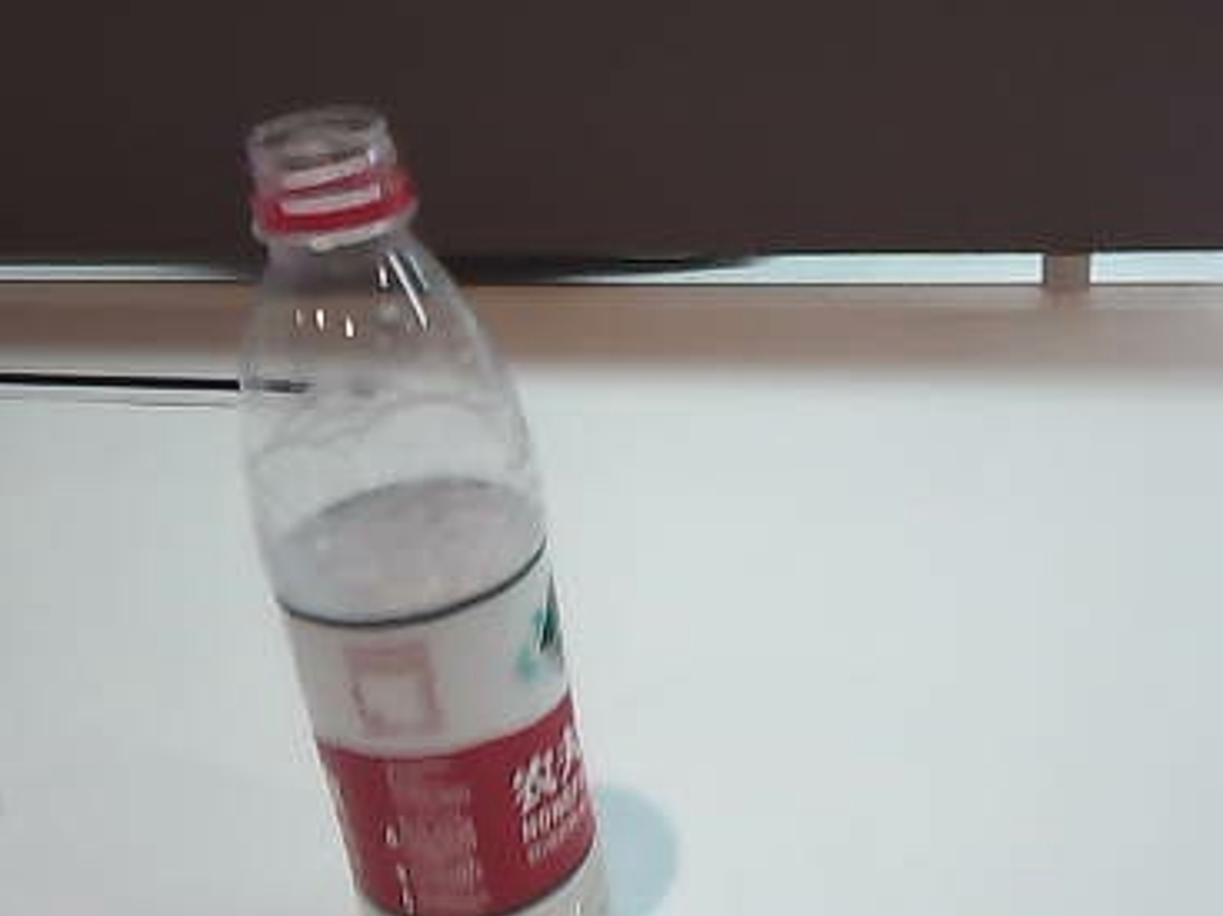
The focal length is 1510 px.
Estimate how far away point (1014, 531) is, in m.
0.564
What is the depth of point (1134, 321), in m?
0.711
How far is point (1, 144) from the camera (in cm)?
86.4
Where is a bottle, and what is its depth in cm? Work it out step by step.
Position in the image: (421, 591)
Edge pixels: (279, 600), (547, 533)
Size in the image = √((547 − 279)² + (600 − 533)²) = 276 px
Real size ≈ 6.0 cm
Depth = focal length × real size / size in the image = 1510 × 6.0 / 276 = 32.8 cm
